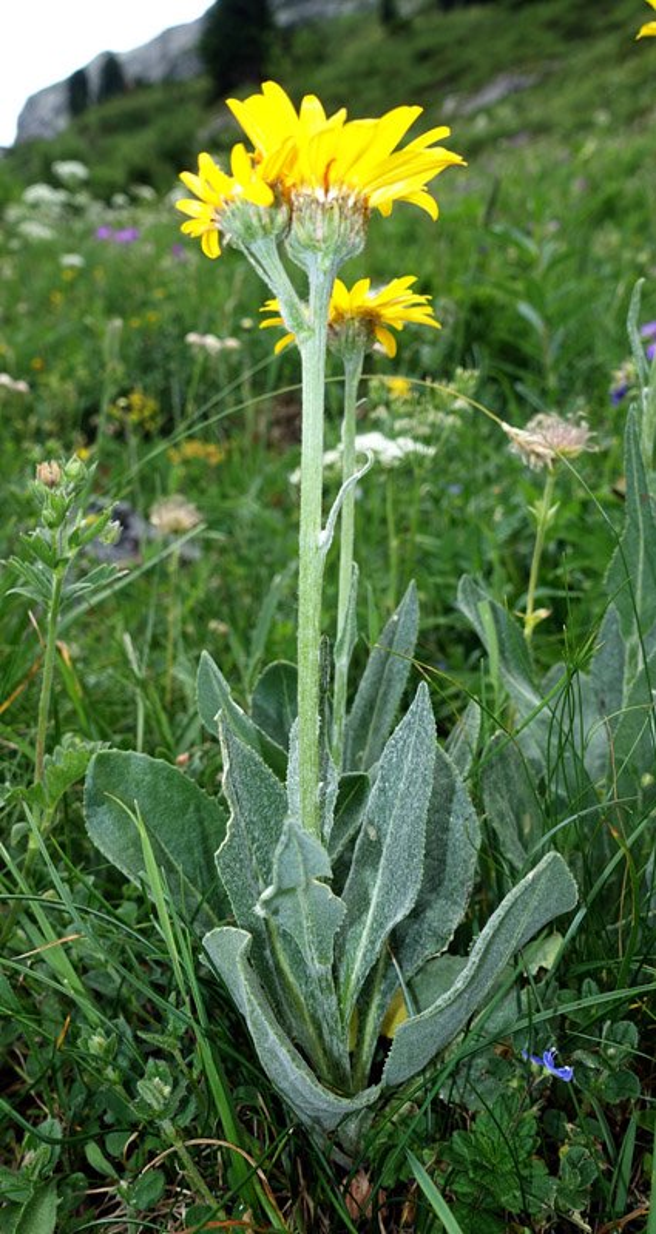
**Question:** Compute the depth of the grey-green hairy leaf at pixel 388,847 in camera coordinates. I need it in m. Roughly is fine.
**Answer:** Looks like 0.41 m.

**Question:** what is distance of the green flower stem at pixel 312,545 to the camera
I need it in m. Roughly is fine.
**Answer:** Approximately 0.38 m.

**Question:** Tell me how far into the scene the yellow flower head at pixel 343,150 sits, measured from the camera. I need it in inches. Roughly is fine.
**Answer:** The depth is 15 in.

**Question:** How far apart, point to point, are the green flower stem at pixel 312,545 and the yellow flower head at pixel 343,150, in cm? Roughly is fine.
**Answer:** 10 cm

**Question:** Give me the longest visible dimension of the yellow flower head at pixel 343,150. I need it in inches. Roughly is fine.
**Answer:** Approximately 2 in.

